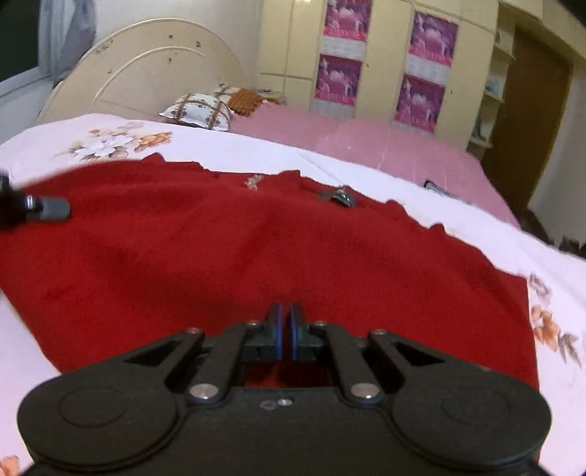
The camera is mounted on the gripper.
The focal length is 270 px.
Point x=336, y=53 sits deeper in the scene than point x=338, y=237, by 5.6 ft.
Point x=181, y=103 has a depth from the camera of 4.0 ft.
Between point x=307, y=68 and point x=137, y=96, the object deeper in the scene is point x=307, y=68.
Point x=267, y=123 is at a depth of 4.9 ft.
